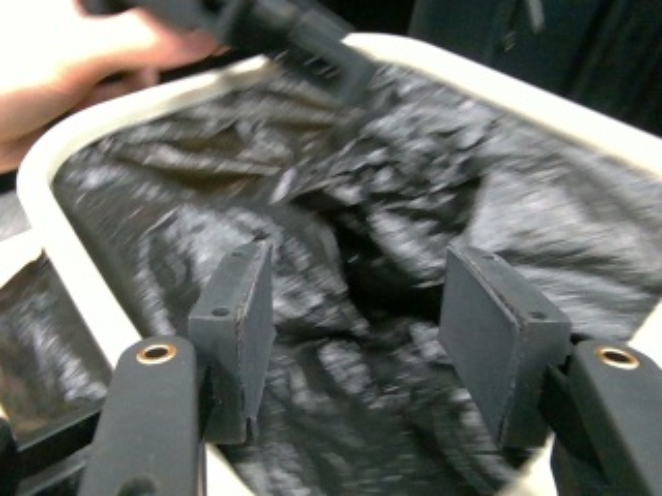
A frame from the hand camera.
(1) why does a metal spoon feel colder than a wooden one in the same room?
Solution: metal conducts heat away from your hand faster than wood does, so it feels colder even at the same temperature.
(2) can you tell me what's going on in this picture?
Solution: a gripper's two dark jaws are over a pale-rimmed bin lined with a crumpled black plastic bag, with a blurry hand and a dark object at the top left.
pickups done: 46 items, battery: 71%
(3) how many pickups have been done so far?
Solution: 46 items
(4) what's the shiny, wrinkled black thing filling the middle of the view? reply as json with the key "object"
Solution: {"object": "black plastic bag"}
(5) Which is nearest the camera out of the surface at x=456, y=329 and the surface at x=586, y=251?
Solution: The surface at x=456, y=329
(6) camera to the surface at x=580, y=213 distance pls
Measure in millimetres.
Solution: ~125 millimeters
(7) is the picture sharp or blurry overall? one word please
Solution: blurry
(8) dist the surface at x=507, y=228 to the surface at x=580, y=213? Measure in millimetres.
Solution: ~20 millimeters
